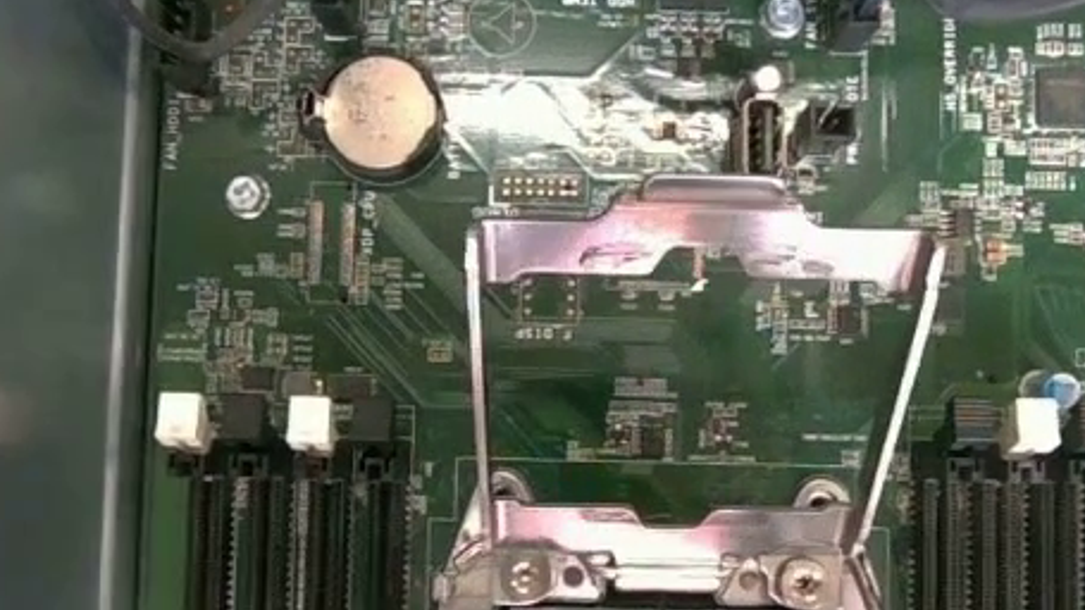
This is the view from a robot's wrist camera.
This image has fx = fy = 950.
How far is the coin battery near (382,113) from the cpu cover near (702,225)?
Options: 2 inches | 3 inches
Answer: 3 inches
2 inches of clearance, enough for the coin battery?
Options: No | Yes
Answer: Yes
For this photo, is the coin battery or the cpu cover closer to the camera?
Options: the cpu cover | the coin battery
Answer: the cpu cover
